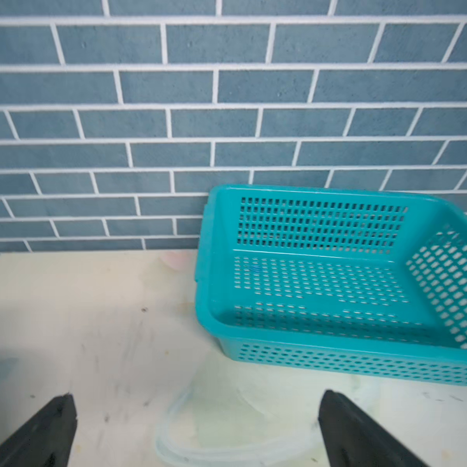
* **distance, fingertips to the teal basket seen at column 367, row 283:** 40.6 cm
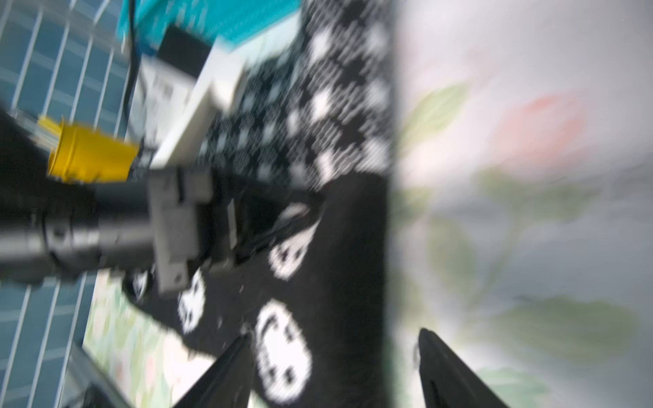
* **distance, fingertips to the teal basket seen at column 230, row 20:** 37.6 cm
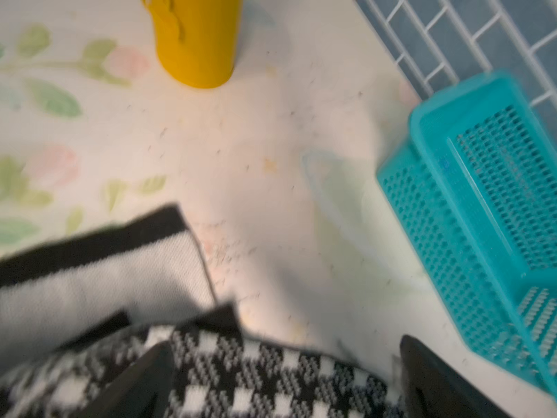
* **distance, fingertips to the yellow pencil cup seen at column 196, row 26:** 26.1 cm
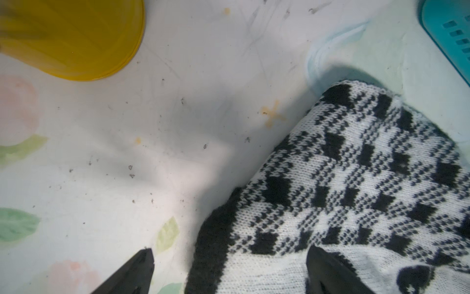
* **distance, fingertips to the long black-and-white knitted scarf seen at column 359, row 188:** 12.7 cm
